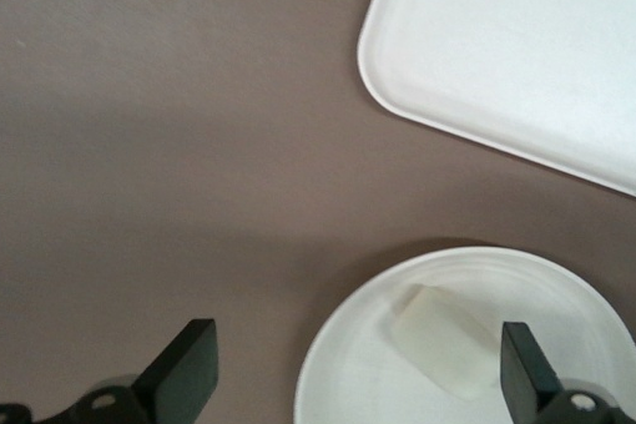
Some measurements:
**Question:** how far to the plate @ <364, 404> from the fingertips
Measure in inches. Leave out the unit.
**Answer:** 5.7

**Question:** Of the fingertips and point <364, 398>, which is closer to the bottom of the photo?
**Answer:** point <364, 398>

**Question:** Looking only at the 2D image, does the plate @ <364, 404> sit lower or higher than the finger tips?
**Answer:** lower

